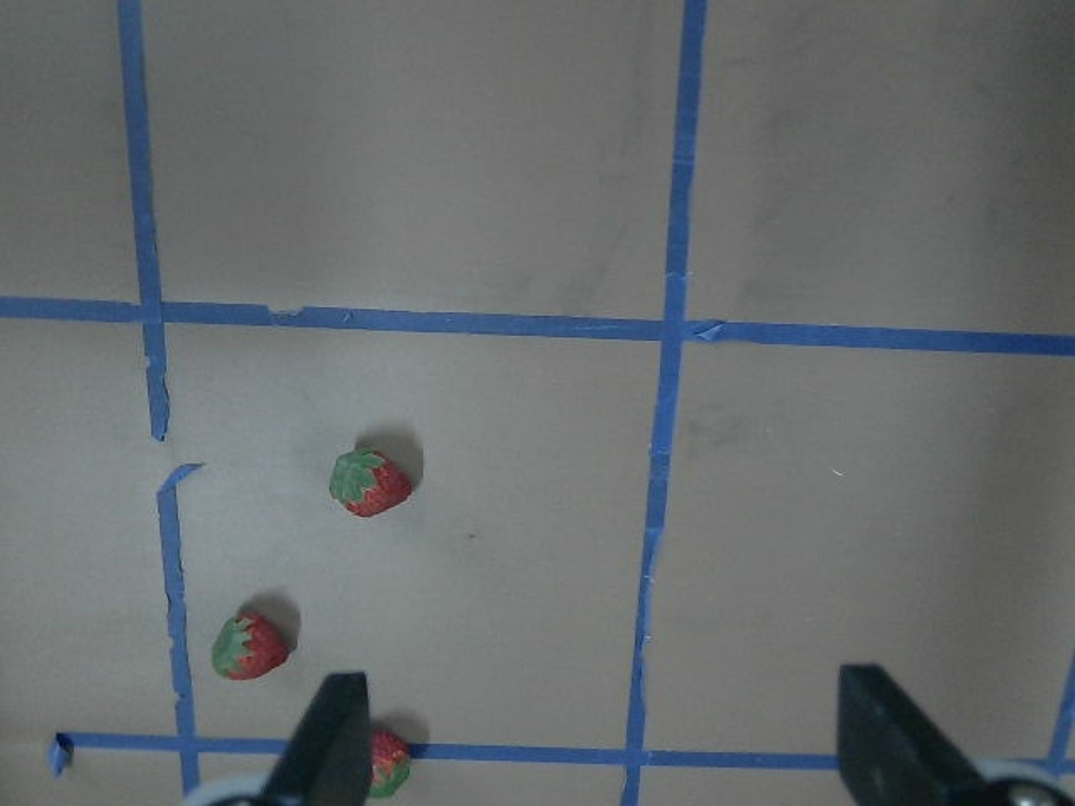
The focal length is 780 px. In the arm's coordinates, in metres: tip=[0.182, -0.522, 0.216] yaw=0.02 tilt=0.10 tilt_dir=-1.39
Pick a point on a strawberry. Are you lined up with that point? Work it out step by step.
Strawberry: at (367, 482)
Spot straight below the gripper: (561, 431)
Gap right in the picture ≈ -0.090 m
Gap up in the picture ≈ -0.014 m
Picture right, in the arm's axes = (cos(yaw), sin(yaw)) = (cos(0.02), sin(0.02)) = (1.000, 0.020)
Picture up, in the arm's axes = (-sin(yaw), cos(yaw)) = (-0.020, 1.000)
Move = gap right · picture right + gap up · picture up = -0.090 · (1.000, 0.020) + (-0.014) · (-0.020, 1.000) = (-0.090, -0.016) m
Target = tip + move = (0.182, -0.522) + (-0.090, -0.016) = (0.092, -0.538) m
Length of the move = √((-0.090)² + (-0.016)²) = 0.091 m
Lined up (within 0.02 m)? 0.091 ≥ 0.02, so no
